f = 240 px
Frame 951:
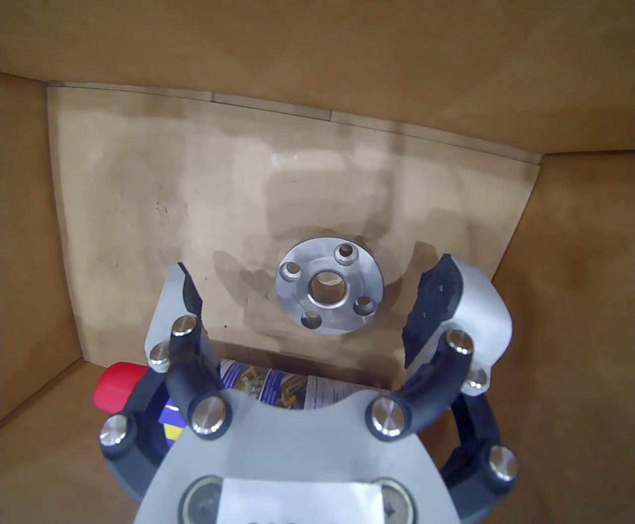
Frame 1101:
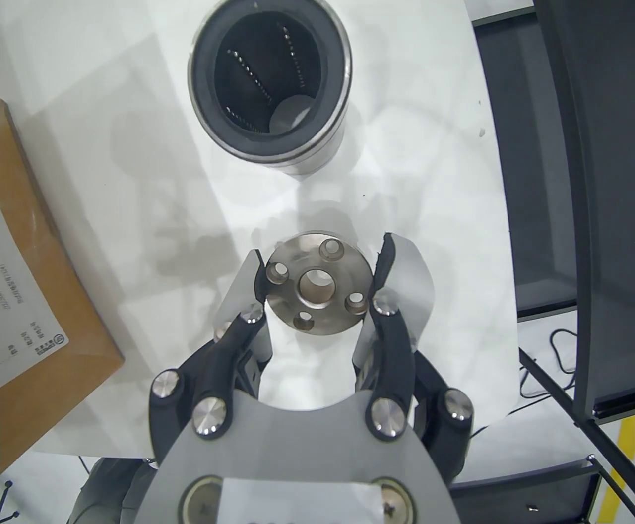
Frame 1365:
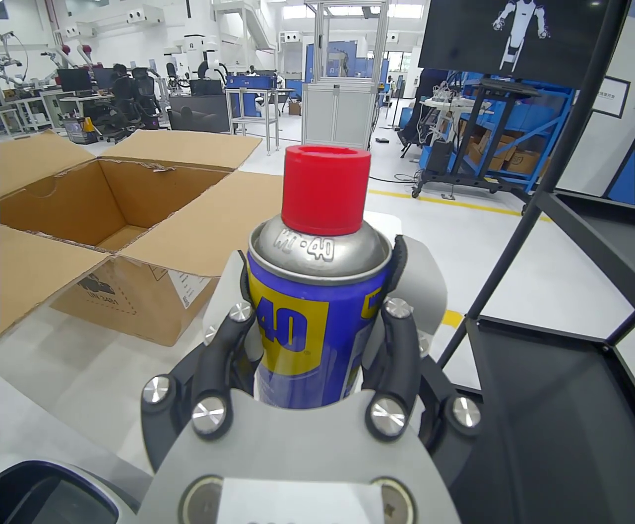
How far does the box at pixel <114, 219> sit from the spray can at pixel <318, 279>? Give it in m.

0.588

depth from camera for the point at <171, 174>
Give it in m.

0.410

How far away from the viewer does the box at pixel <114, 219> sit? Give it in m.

0.488

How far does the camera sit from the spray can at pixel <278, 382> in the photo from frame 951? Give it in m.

0.138

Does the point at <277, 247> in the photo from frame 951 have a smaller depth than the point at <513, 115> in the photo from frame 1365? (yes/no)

yes

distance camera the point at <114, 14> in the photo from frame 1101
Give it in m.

0.129

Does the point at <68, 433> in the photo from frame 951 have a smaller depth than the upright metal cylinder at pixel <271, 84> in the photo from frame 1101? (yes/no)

no

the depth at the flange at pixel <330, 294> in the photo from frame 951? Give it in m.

0.127

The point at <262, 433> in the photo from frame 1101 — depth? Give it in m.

0.054

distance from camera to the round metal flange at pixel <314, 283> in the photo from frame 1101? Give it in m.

0.116

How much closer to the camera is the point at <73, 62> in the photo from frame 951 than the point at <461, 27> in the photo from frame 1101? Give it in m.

0.021

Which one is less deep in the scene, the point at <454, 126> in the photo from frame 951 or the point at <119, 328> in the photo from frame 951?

point at <454, 126> in the photo from frame 951

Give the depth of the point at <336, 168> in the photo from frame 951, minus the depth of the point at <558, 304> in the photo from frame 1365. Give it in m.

-1.097

